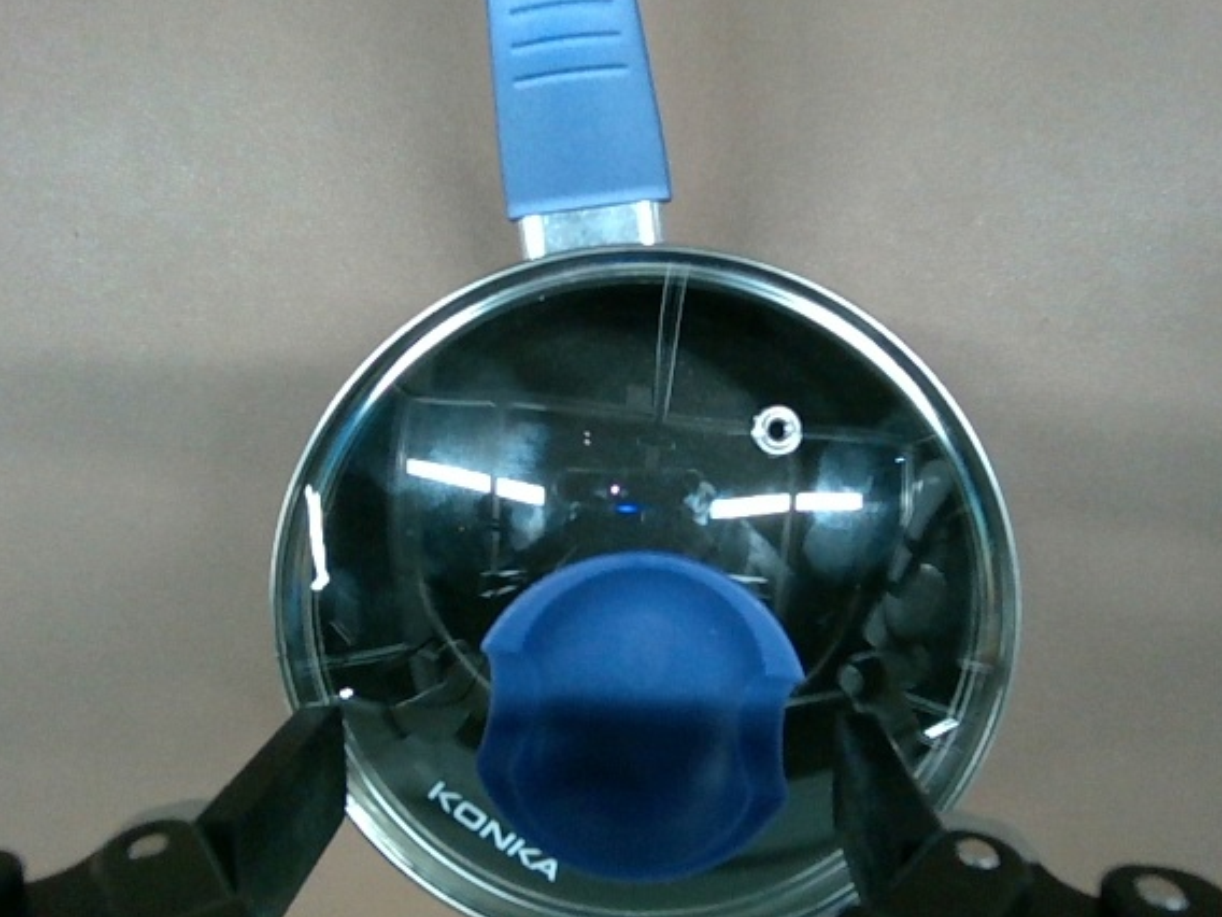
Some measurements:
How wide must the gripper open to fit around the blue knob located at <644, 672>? 5.1 centimetres
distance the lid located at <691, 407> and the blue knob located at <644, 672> 6.6 centimetres
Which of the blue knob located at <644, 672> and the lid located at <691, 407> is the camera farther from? the lid
